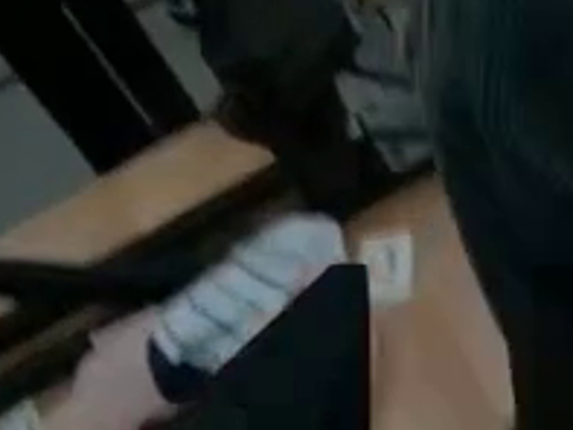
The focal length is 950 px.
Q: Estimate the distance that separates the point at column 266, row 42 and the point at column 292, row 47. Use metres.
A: 0.017
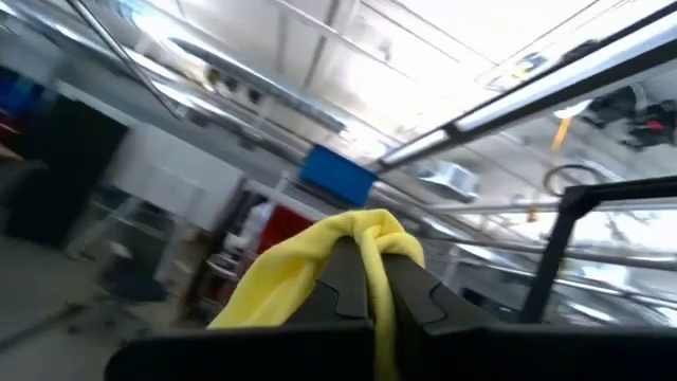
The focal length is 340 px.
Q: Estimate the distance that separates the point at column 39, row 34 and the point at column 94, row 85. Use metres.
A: 0.861
